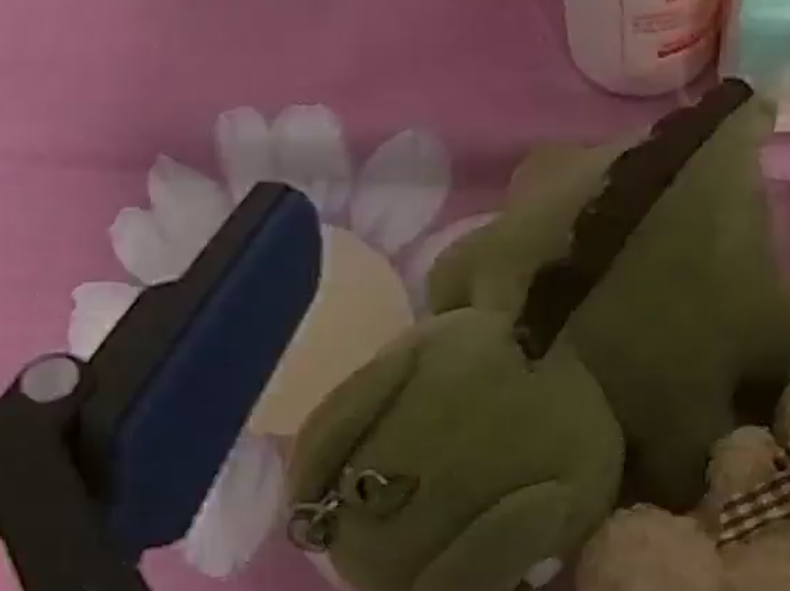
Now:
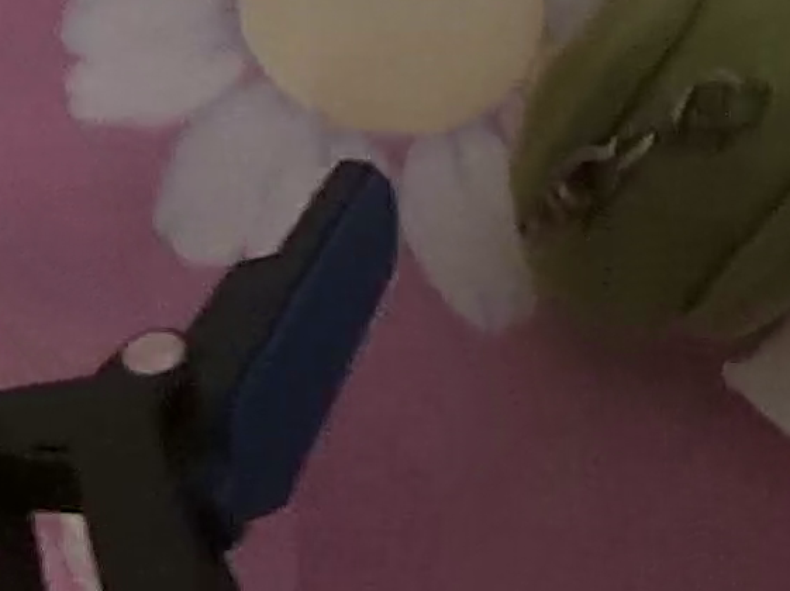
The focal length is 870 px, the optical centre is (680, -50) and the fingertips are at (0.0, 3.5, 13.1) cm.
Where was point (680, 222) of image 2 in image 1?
[374, 563]
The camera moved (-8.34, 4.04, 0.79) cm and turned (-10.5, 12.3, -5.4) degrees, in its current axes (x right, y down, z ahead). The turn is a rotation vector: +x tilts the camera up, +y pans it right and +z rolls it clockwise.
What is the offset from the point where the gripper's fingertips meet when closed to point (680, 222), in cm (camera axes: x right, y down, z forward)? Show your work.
Same point in image 1: (374, 563)
Lens distortion: too large to triangulate
Depth ≈ 10.5 cm
Right of the camera = (x − centre x) × depth ÷ focal length = (680 − 680) × 10.5 ÷ 870 = 0.0 cm
Down from the camera = (y − centre y) × depth ÷ focal length = (222 − (-50)) × 10.5 ÷ 870 = 3.3 cm
Offset = (right, down, depth) − fingertips = (0.0, 3.3, 10.5) − (0.0, 3.5, 13.1) = (0.0, -0.2, -2.6) cm
Would closing now pinch that exact spot? yes
